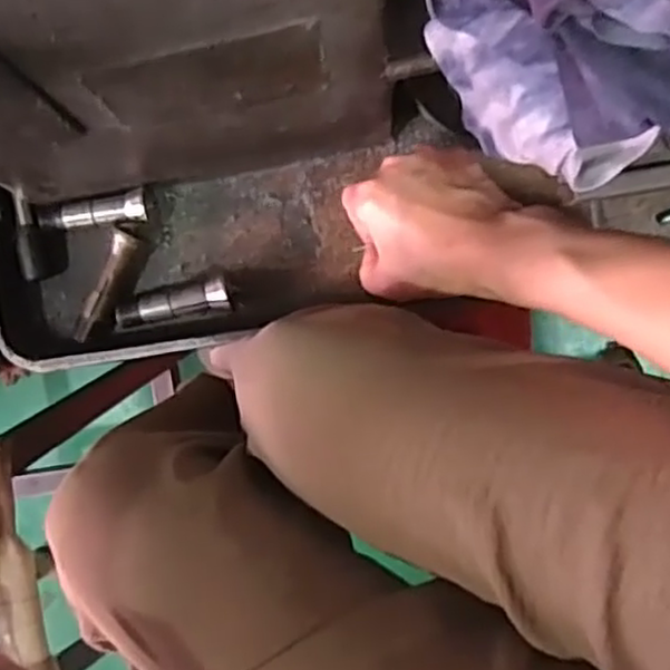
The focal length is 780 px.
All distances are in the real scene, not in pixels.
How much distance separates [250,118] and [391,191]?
0.080 meters

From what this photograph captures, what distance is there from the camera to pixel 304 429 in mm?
347

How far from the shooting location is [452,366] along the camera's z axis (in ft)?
1.133

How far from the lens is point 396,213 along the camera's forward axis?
0.399m

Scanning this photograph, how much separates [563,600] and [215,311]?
0.844 ft

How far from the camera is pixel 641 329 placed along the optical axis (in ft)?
1.056

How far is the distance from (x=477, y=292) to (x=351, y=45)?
0.134 m

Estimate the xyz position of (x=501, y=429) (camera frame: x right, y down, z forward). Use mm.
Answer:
(68, 39, 334)

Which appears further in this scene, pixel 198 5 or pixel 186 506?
pixel 186 506

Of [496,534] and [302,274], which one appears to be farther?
[302,274]

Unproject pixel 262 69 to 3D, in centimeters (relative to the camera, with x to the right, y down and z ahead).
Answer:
(-3.1, -11.3, 32.8)

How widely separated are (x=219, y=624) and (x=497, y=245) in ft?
0.696

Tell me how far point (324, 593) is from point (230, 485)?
0.065 meters

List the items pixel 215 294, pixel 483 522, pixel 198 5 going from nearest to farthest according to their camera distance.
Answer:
pixel 198 5
pixel 483 522
pixel 215 294

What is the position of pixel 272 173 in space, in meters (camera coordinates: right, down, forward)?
(-0.040, -0.101, 0.481)

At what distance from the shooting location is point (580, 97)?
0.250 meters

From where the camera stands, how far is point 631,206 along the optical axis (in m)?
0.465

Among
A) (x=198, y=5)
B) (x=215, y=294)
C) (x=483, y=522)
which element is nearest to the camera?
(x=198, y=5)

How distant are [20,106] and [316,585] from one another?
246 mm

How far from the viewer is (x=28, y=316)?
0.483 meters

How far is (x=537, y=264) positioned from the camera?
1.161ft

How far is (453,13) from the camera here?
0.265m
